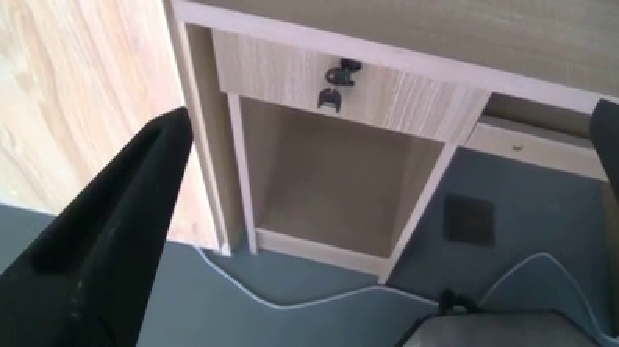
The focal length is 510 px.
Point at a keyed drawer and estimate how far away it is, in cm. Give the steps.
Position in the image: (400, 102)
Opposite edges: (217, 57), (477, 116)
Span in pixels = √((477 - 217)² + (116 - 57)²) = 267 px
Actual span ≈ 29.1 cm
Distance = focal length × actual span / span in pixels = 510 × 29.1 / 267 = 55.6 cm
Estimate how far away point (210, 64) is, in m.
0.619
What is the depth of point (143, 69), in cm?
59.1
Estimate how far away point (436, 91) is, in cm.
52.6
